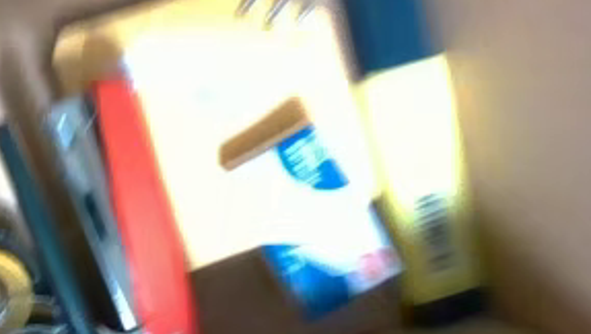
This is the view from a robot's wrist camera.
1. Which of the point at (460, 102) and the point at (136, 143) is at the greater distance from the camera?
the point at (460, 102)
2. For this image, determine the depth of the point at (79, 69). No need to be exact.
around 18 centimeters
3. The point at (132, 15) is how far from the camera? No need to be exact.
around 18 centimeters
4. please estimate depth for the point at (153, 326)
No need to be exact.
around 18 centimeters
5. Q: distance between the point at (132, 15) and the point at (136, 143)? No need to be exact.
around 4 centimeters
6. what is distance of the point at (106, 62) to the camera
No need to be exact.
around 18 centimeters
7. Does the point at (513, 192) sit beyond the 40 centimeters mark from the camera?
no
